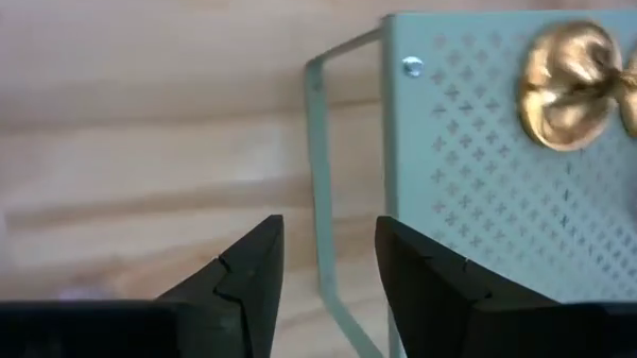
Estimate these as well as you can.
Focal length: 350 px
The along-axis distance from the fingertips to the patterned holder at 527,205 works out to 0.087 m.
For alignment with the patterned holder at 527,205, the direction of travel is right.
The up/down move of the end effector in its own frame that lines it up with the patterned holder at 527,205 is 0.034 m down.
